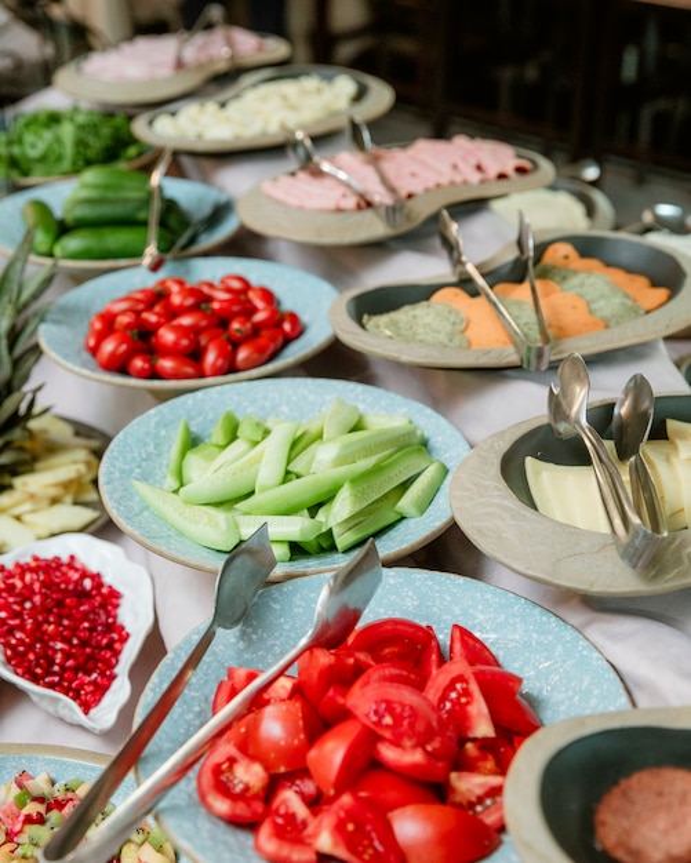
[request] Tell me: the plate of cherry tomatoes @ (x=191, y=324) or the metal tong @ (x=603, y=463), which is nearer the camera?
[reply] The metal tong is closer to the camera.
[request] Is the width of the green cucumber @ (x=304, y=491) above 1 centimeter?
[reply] yes
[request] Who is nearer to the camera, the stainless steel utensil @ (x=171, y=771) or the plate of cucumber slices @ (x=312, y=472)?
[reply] Going with the stainless steel utensil.
